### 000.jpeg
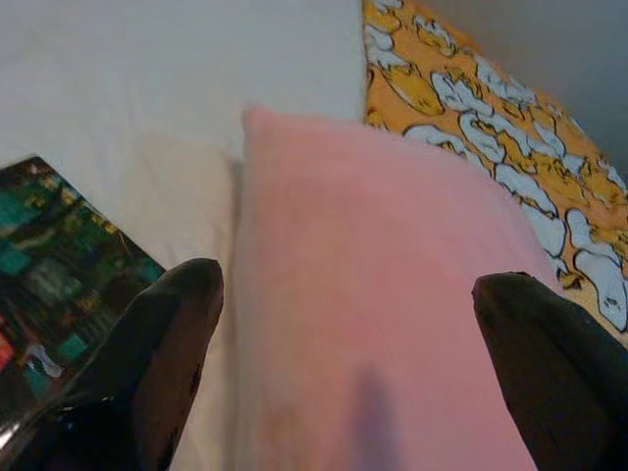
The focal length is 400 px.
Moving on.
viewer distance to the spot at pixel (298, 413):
0.176 m
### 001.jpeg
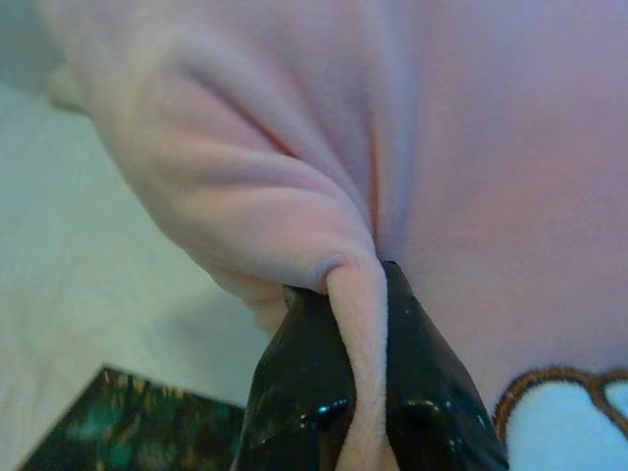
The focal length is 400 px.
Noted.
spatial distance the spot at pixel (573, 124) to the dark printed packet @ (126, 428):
0.344 m
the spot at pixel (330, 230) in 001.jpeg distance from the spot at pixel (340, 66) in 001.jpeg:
0.038 m
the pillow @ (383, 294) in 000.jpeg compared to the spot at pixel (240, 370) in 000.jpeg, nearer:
the pillow @ (383, 294) in 000.jpeg
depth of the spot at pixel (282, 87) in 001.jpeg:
0.084 m
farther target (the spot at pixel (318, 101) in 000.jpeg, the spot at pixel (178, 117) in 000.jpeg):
the spot at pixel (318, 101) in 000.jpeg
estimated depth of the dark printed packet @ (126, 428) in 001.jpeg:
0.305 m
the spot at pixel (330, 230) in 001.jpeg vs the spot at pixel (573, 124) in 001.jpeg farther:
the spot at pixel (573, 124) in 001.jpeg
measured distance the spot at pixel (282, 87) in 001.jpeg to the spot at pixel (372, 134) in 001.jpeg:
0.022 m
